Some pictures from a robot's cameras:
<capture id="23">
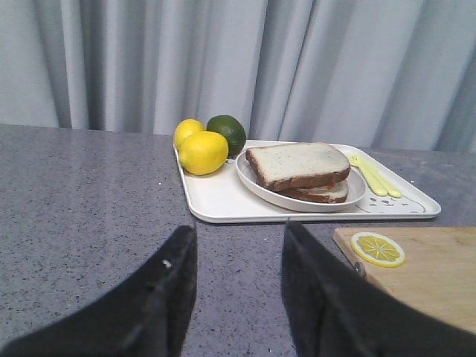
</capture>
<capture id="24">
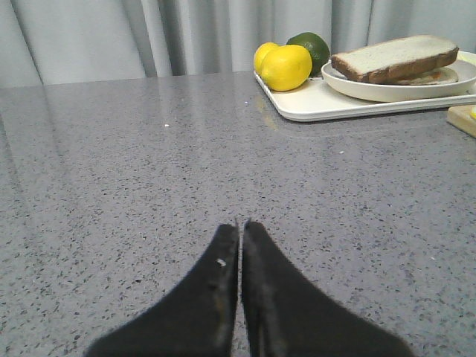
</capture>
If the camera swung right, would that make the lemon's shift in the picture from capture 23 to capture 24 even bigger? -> No
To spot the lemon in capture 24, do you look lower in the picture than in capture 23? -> No
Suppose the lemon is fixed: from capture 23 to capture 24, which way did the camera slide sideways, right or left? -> Left
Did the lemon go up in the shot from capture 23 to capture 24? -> Yes
